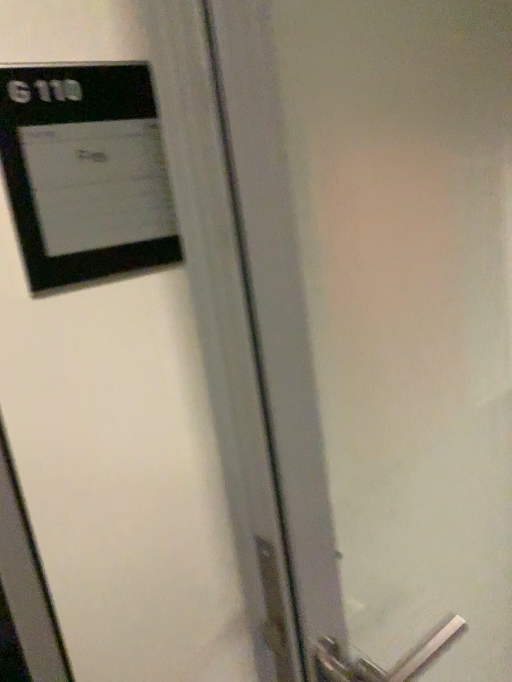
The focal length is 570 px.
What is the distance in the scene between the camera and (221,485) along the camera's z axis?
2.25 feet

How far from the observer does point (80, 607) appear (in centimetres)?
65

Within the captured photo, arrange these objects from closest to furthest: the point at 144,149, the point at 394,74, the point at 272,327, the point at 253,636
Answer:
1. the point at 272,327
2. the point at 144,149
3. the point at 253,636
4. the point at 394,74

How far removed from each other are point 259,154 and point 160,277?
0.20 metres

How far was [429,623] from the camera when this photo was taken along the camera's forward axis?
1.03m

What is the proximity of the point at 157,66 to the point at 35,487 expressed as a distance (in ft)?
1.47

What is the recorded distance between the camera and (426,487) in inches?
39.6

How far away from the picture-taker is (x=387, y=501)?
96cm

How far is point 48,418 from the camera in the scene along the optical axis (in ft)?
1.98

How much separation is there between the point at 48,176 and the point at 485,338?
786mm

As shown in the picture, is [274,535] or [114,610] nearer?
[274,535]

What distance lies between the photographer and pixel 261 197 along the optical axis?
1.77ft

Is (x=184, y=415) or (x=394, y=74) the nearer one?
(x=184, y=415)

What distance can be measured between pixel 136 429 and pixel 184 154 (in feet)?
1.01

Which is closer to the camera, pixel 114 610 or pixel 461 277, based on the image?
pixel 114 610

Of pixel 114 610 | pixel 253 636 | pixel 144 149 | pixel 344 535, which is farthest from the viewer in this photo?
pixel 344 535

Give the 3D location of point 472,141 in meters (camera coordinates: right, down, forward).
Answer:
(0.35, -0.31, 0.94)

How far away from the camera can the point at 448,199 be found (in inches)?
35.9

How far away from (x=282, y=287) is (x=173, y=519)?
1.08ft

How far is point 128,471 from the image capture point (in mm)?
662

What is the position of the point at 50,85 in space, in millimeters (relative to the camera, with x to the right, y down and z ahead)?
(-199, -242, 560)

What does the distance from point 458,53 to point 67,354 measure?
2.50ft

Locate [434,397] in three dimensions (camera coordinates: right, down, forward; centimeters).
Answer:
(31, 11, 98)
